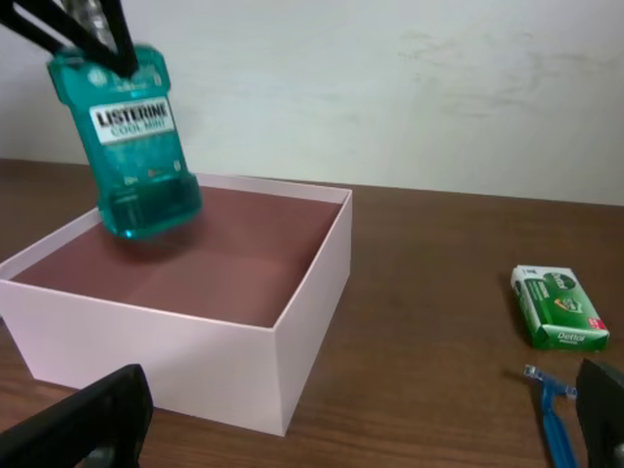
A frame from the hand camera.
Would the right arm have the shorter reach to the teal Listerine mouthwash bottle @ (109, 73), if arms stood at the photo's left and right edges? No
A lid slides in horizontally and hides the green packet @ (566, 325) only after hiding the teal Listerine mouthwash bottle @ (109, 73). From which side of the image does it enter: left or right? Left
Sweeping upward from the bottom border of the picture, would the teal Listerine mouthwash bottle @ (109, 73) be reached before the green packet @ (566, 325)? No
